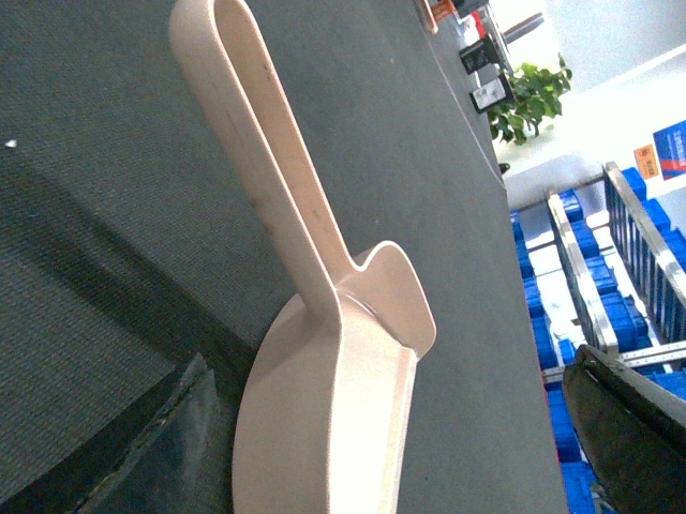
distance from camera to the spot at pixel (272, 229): 6.2 inches.
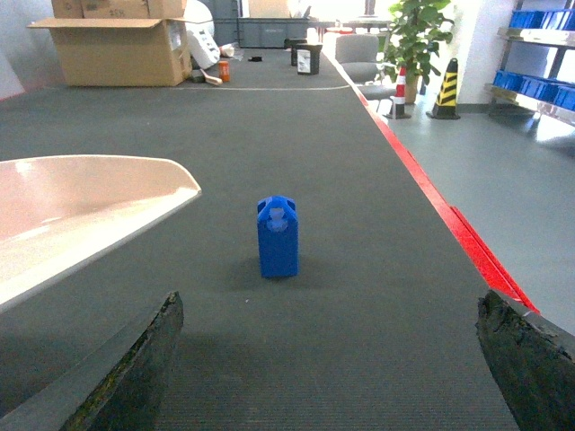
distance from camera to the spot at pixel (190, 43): 71.9 inches.
